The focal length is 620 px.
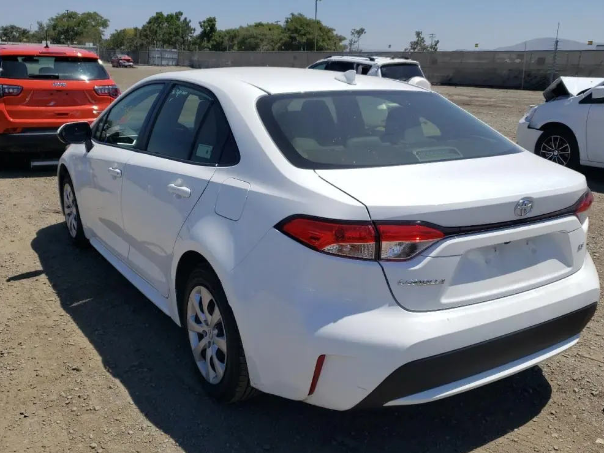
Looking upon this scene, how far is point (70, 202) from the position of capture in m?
5.71

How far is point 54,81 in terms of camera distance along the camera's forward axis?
8.93 metres

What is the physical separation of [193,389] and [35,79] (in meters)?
6.86

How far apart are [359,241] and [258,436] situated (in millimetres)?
1236

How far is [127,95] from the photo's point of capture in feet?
15.5

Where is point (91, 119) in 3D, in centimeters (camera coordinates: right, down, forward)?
(-302, -153, 910)

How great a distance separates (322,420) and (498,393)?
102cm

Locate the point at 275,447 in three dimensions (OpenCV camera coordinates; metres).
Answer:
(-0.13, 1.08, 3.01)

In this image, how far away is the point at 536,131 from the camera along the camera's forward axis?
9225mm

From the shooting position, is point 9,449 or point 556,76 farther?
point 556,76

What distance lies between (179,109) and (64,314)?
5.82 feet

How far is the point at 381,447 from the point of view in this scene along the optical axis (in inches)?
119

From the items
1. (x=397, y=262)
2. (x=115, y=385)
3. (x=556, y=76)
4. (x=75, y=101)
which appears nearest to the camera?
(x=397, y=262)

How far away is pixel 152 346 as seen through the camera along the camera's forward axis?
159 inches

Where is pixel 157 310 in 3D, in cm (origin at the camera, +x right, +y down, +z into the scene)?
(-107, 62, 461)

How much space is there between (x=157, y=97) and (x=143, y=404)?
2.03 meters

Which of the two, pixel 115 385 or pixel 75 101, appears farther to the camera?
pixel 75 101

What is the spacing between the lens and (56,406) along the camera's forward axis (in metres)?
3.38

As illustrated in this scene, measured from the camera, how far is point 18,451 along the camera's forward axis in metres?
3.01

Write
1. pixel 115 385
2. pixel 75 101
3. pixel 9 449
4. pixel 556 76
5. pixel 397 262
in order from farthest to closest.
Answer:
pixel 556 76
pixel 75 101
pixel 115 385
pixel 9 449
pixel 397 262

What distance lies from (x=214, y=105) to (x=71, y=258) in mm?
2876

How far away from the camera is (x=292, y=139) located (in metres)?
3.09

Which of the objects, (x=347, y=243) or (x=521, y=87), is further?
(x=521, y=87)
